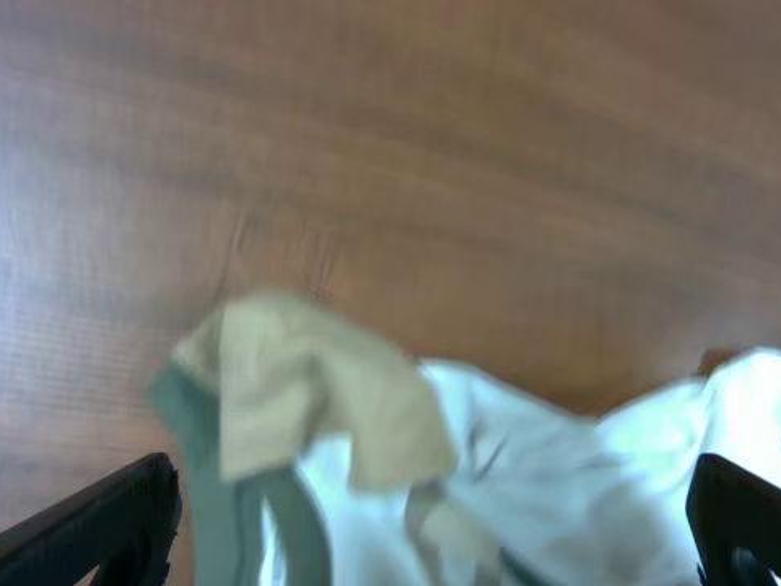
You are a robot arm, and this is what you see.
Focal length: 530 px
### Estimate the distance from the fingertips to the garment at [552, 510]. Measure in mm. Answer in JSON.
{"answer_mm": 157}

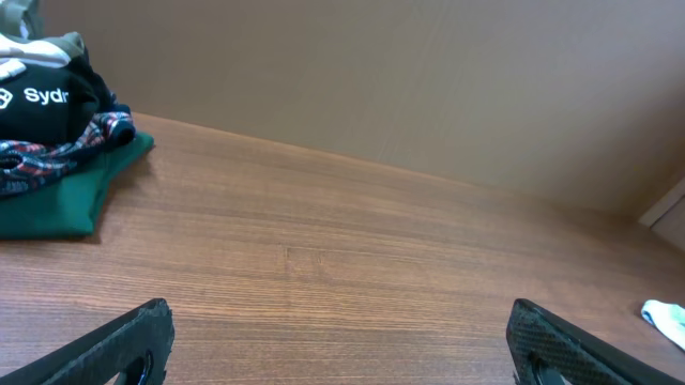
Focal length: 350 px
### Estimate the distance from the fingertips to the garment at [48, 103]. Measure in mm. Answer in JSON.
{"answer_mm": 335}

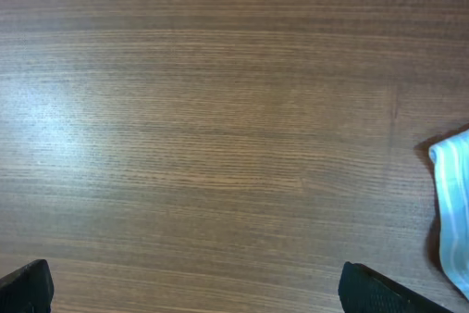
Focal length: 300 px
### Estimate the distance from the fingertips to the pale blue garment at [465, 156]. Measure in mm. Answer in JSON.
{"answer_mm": 278}

